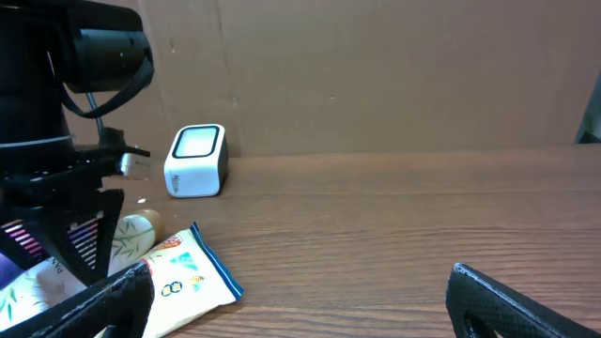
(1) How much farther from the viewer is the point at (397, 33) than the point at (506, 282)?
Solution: 22.5 cm behind.
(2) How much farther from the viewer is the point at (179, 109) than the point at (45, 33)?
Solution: 40.9 cm behind.
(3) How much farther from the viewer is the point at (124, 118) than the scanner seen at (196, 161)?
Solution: 14.8 cm behind.
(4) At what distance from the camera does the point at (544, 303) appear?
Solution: 28.4 cm from the camera.
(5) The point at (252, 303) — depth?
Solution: I'd estimate 30.7 cm.
